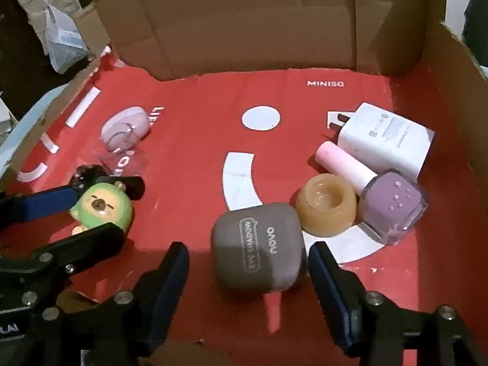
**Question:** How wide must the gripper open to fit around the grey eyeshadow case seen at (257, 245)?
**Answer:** about 48 mm

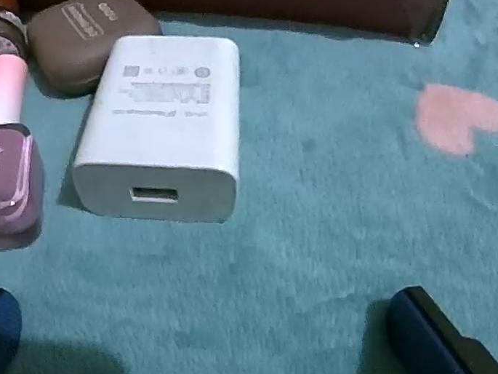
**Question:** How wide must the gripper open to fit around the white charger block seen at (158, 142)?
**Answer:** about 43 mm

